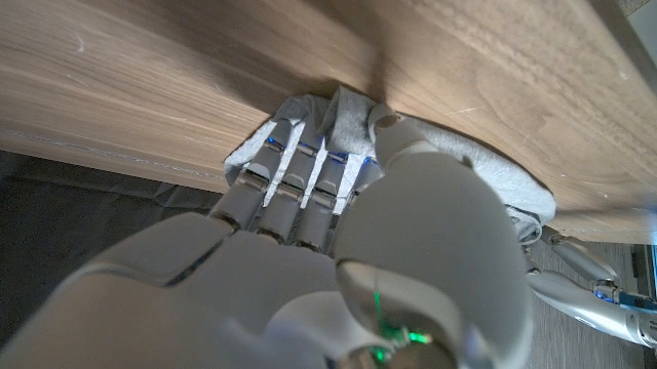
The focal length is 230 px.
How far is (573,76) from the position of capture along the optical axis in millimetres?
104

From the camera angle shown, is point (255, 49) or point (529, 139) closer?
point (255, 49)

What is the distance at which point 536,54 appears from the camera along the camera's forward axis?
0.096 metres

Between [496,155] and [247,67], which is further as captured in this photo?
[496,155]

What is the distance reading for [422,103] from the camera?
0.135m

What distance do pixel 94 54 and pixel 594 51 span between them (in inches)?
9.74

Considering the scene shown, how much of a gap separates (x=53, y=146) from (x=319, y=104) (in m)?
0.444

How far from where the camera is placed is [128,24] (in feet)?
0.358

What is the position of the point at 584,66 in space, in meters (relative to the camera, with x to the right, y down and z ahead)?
(0.112, -0.049, 0.098)

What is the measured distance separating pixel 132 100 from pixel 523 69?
0.252 m

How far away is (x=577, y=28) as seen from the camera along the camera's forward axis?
0.084 m

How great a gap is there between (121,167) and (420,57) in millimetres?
539

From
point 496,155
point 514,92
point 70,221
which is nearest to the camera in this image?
point 514,92

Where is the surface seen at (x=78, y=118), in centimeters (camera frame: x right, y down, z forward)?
(-24.4, -6.6, 22.6)

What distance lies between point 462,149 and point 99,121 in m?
0.333

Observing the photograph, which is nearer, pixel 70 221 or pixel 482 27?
pixel 482 27

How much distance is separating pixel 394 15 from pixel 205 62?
3.97 inches

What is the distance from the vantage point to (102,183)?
0.577 metres

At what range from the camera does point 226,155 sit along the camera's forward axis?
0.891ft

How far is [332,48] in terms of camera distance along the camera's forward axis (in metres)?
0.107

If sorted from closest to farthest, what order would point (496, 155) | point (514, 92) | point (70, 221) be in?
point (514, 92), point (496, 155), point (70, 221)

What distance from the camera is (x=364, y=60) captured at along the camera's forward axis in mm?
111

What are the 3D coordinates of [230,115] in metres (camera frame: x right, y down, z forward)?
(-0.074, -0.055, 0.180)
